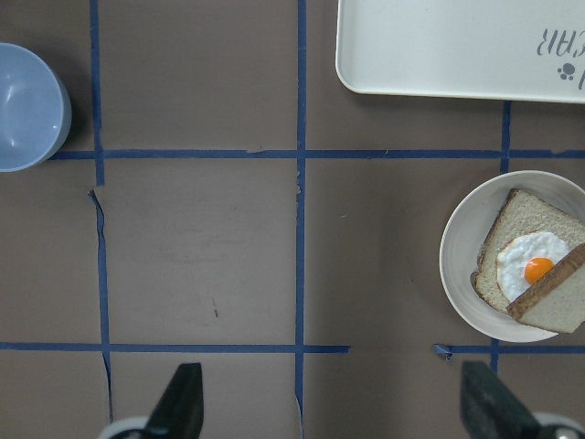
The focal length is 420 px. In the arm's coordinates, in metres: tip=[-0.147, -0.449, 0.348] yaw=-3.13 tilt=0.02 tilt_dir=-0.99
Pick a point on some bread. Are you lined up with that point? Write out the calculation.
Bread: at (551, 305)
Where the gripper would land: (309, 243)
Error right in the image ~ 0.251 m
Error up in the image ~ -0.056 m
Image right, in the arm's axes = (cos(yaw), sin(yaw)) = (cos(-3.13), sin(-3.13)) = (-1.000, -0.012)
Image up, in the arm's axes = (-sin(yaw), cos(yaw)) = (0.012, -1.000)
Move = error right * image right + error up * image up = 0.251 * (-1.000, -0.012) + (-0.056) * (0.012, -1.000) = (-0.252, 0.053) m
Goal = tip + move = (-0.147, -0.449) + (-0.252, 0.053) = (-0.399, -0.396) m
Distance to move = sqrt((-0.252)**2 + 0.053**2) = 0.258 m
Lined up (within 0.02 m)? 0.258 >= 0.02, so no
